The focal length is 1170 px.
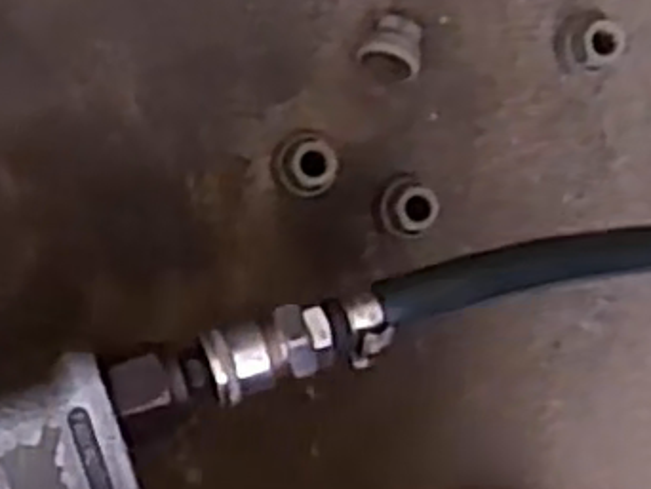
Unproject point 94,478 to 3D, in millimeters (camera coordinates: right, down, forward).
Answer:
(-61, 62, 304)

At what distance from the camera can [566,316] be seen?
63.7cm

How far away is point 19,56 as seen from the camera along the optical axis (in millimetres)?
549

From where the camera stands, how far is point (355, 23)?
1.958 ft

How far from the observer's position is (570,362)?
643 mm

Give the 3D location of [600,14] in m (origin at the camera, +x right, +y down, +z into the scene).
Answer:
(0.140, -0.119, 0.620)

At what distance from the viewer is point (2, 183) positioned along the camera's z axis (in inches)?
21.78

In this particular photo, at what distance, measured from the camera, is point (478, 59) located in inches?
24.21

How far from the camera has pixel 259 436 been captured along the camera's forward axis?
600mm

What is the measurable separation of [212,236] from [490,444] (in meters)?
0.189

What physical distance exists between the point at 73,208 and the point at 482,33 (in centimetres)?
22.9

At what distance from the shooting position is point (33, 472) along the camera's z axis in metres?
0.299

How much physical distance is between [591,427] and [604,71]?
0.190 m

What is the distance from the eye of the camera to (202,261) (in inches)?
22.91

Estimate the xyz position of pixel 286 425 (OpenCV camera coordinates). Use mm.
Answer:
(-21, 93, 603)
